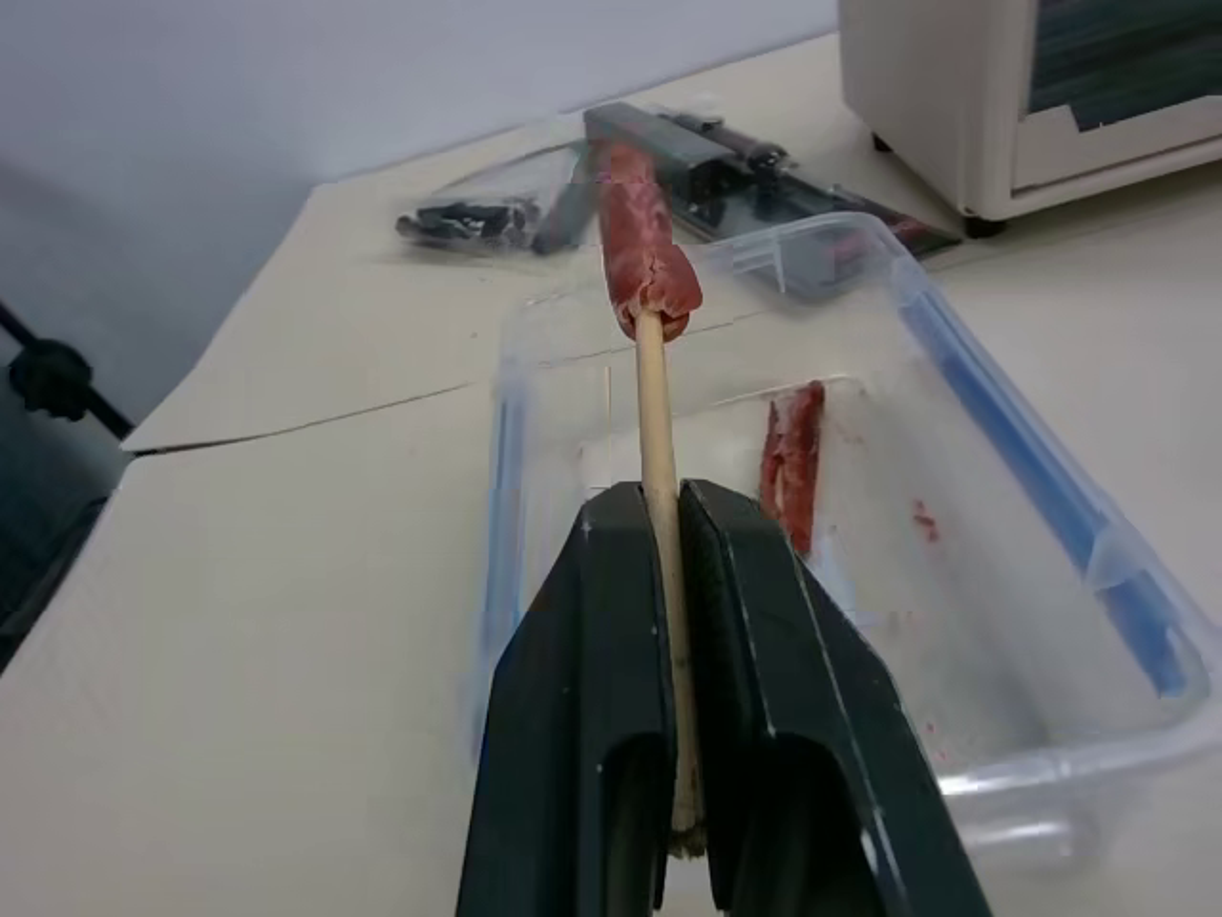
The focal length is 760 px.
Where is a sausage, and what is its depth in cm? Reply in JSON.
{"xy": [646, 268], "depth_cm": 14.0}
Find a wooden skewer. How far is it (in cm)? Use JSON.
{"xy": [659, 482], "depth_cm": 9.8}
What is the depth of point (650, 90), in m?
0.616
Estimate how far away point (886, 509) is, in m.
0.243
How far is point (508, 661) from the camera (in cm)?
6.8
